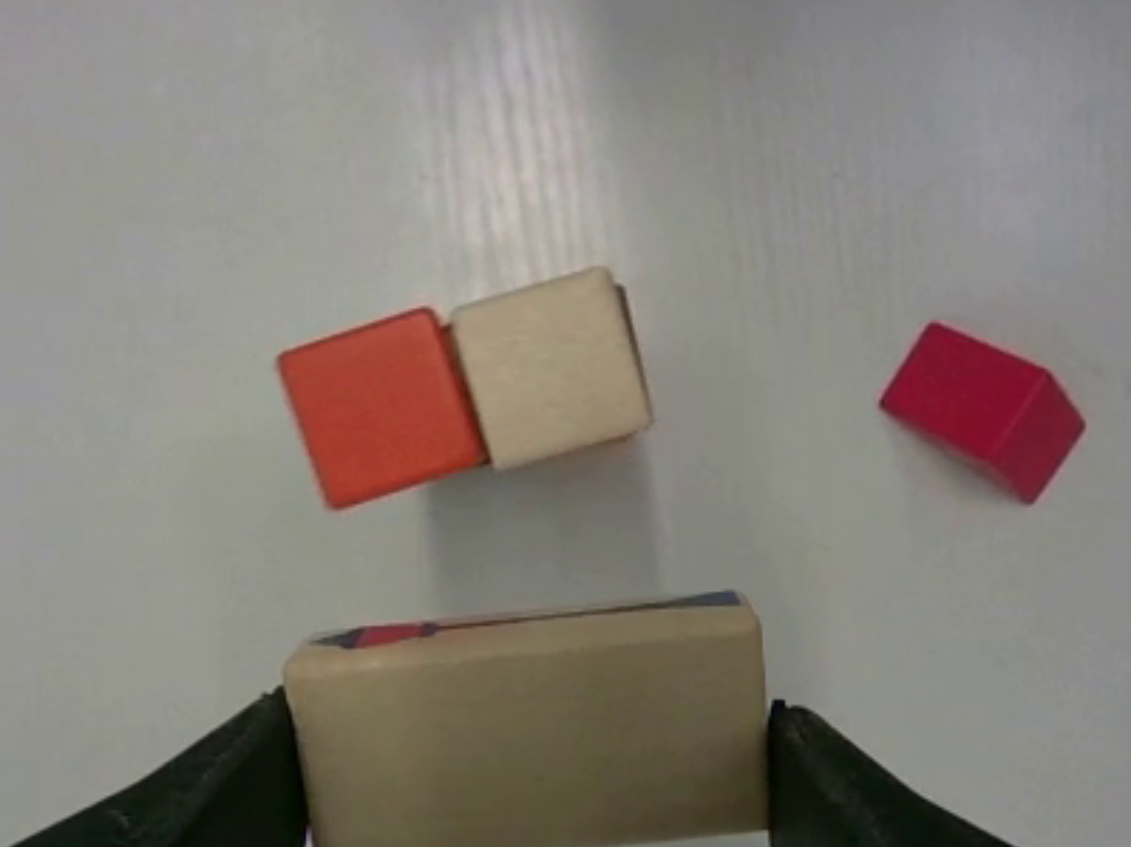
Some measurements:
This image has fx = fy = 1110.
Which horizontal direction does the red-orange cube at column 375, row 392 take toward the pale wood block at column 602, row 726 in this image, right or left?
Right
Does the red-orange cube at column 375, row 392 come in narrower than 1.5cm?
No
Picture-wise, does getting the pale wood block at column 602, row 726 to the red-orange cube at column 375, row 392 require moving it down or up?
Up
